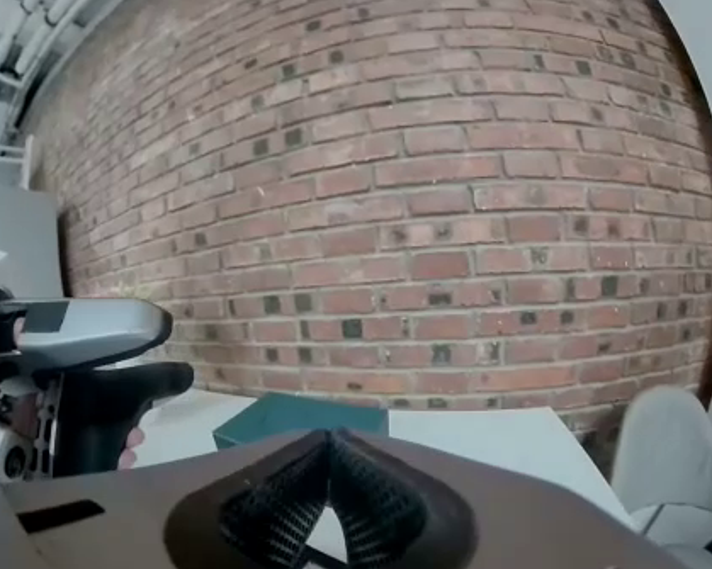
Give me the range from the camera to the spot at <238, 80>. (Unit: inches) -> The spot at <238, 80> sits about 20.3 in away.
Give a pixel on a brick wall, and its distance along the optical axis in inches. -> <463, 121>, 17.5 in
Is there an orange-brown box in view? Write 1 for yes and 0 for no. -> 0
